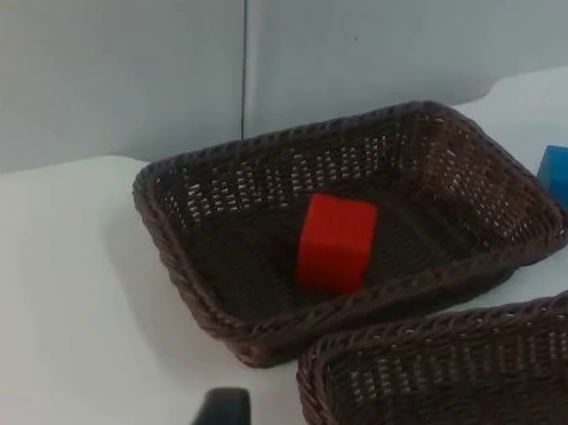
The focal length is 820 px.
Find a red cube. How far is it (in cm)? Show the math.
Pixel: (338, 233)
Endpoints: (327, 290), (343, 198)
Span in the image = √((343 − 327)² + (290 − 198)²) = 93 px
Real span ≈ 6.8 cm
Distance = focal length × real span ÷ span in the image = 820 × 6.8 ÷ 93 = 60.0 cm
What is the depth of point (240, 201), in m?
0.649
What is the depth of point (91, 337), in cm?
57.3
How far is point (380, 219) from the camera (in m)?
0.662
